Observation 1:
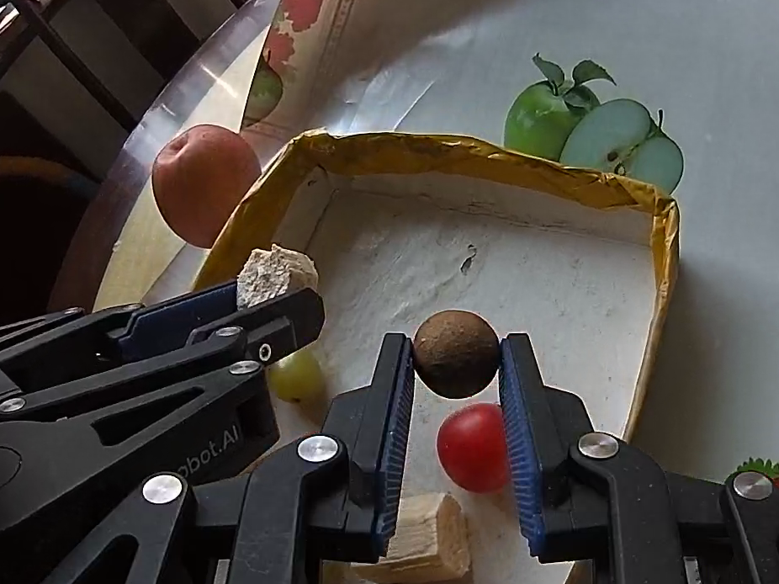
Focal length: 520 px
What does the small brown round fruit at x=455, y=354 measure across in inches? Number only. 0.8
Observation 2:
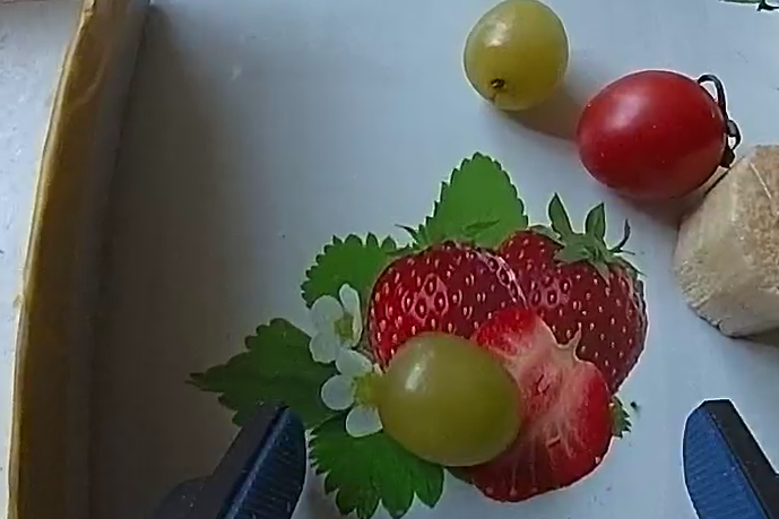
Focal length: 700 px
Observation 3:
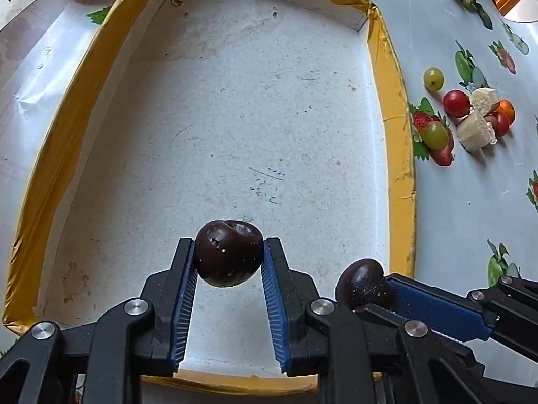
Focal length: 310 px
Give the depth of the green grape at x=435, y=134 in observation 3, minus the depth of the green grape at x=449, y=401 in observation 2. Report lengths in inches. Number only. 4.1
